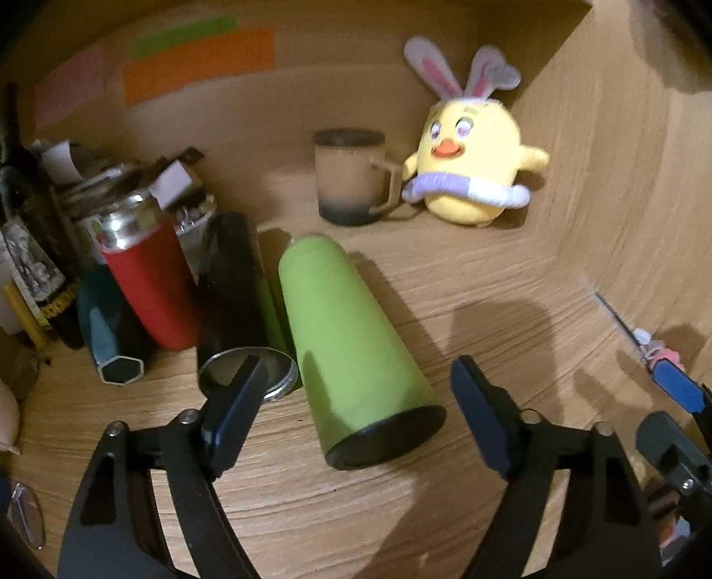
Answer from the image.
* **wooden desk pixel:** [498, 310]
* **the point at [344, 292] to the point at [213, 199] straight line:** 226mm.
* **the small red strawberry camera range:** Not in view.
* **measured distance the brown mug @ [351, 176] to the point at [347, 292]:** 187mm.
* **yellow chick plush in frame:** YES.
